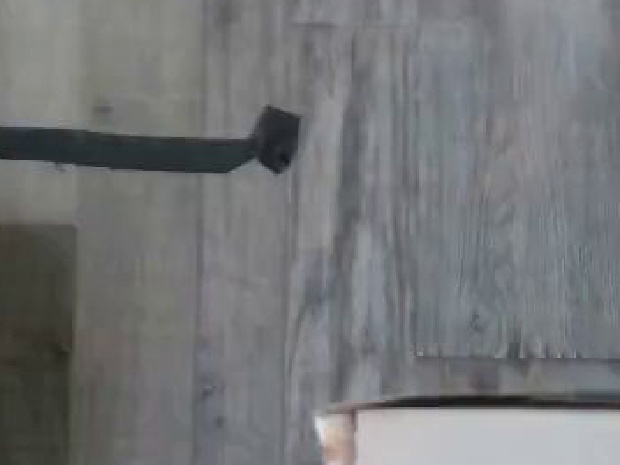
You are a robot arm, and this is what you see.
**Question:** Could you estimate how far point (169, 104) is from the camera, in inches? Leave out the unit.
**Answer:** 22.9

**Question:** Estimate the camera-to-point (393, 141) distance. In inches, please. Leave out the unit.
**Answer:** 22.5

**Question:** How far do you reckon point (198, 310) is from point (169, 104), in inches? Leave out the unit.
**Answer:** 4.5

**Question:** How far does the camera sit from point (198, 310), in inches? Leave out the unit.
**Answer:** 22.4

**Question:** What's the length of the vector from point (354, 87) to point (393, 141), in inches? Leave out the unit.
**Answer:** 1.4

